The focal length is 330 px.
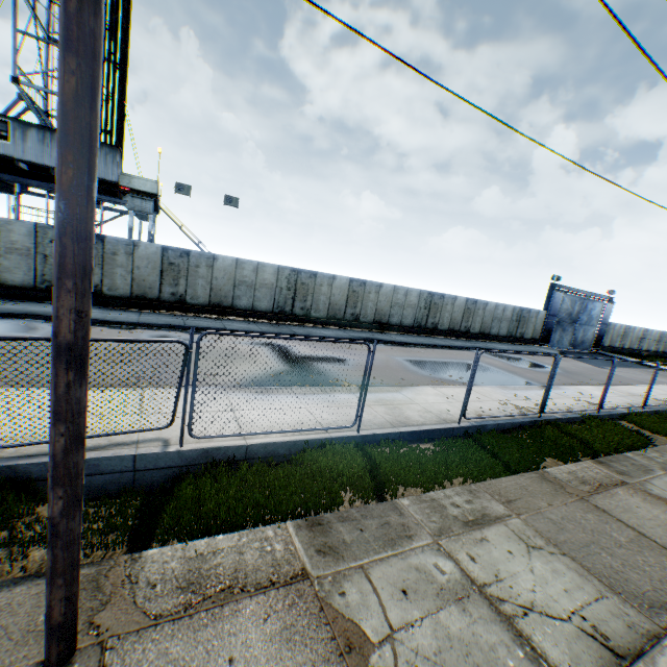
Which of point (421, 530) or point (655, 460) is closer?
point (421, 530)

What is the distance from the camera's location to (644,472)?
8328mm

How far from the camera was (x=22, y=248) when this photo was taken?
14.5m

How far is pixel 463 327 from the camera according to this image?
27688 mm

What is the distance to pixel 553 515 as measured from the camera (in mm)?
5938

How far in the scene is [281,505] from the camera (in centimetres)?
516

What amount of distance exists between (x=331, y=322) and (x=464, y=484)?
16.0 meters

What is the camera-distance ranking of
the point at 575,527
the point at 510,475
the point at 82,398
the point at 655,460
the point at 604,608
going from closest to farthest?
the point at 82,398 < the point at 604,608 < the point at 575,527 < the point at 510,475 < the point at 655,460

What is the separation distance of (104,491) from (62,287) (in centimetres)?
488

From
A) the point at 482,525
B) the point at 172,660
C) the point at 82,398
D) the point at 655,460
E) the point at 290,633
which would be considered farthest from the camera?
the point at 655,460

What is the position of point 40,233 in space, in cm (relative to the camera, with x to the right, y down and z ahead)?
(-1289, -437, 1466)

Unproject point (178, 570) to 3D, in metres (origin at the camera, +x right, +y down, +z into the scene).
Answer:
(-1.73, 2.65, 3.73)

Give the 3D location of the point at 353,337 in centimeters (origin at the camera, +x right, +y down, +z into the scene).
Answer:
(121, 22, 1992)

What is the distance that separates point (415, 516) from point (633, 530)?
4.08 metres

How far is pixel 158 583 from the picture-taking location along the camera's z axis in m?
3.55

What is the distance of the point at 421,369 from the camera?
51.7 ft

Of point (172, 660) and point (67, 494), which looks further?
point (172, 660)

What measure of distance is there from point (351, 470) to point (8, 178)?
23.0 meters

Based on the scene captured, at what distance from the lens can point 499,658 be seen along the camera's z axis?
3400 mm

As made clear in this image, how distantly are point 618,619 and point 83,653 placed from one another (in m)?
5.80

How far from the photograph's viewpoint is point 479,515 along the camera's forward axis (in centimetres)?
558

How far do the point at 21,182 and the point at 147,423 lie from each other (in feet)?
68.0

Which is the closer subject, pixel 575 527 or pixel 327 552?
pixel 327 552
